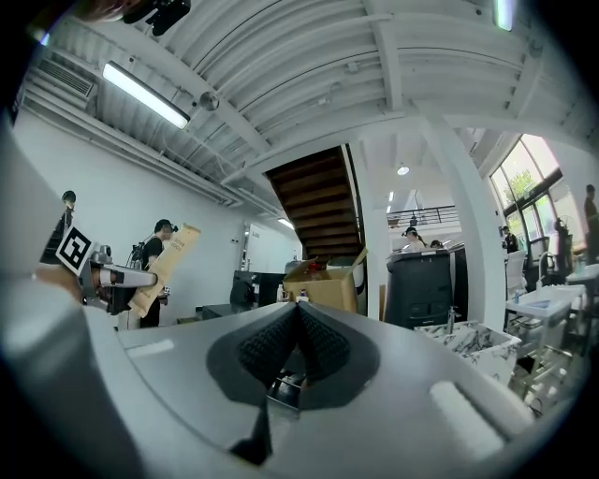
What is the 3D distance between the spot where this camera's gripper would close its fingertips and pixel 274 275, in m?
1.79

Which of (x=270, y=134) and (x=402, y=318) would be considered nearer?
(x=402, y=318)

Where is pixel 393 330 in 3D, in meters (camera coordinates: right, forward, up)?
(0.052, 0.062, -0.052)

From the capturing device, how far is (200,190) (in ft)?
7.69

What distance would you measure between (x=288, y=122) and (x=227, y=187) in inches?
60.95

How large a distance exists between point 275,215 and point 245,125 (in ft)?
7.74

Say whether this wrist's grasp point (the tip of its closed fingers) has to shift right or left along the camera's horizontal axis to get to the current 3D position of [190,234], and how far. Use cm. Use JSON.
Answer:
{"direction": "left", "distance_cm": 22.6}

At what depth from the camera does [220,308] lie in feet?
3.14

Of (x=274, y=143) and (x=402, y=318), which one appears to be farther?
(x=274, y=143)

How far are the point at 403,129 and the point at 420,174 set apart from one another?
2995 mm

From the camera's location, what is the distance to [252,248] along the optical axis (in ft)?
11.32

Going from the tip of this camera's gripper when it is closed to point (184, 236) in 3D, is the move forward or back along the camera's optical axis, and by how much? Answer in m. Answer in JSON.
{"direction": "forward", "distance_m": 0.143}

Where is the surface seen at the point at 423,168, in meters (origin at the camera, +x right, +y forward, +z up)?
(3.255, 2.820, 1.777)

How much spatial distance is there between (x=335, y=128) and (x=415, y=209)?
5.37m

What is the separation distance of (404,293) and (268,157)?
2171mm

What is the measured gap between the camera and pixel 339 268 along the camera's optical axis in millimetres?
1515

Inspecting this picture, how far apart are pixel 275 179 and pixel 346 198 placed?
1.24 m

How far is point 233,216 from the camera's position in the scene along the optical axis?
3.13 m

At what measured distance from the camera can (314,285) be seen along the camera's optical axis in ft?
3.39

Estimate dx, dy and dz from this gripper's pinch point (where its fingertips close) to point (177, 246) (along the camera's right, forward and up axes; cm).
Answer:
(-24.5, 13.2, 3.2)

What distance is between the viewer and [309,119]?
1425 mm

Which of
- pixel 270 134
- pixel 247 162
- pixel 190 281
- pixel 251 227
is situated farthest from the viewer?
pixel 251 227

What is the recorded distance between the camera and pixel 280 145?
168.9 cm

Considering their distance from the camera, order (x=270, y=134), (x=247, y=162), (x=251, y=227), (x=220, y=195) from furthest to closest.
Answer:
(x=251, y=227) > (x=220, y=195) > (x=247, y=162) > (x=270, y=134)

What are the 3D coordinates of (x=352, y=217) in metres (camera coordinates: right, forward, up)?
(0.916, 2.375, 0.327)

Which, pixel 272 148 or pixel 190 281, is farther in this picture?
pixel 190 281

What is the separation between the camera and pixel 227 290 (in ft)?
9.22
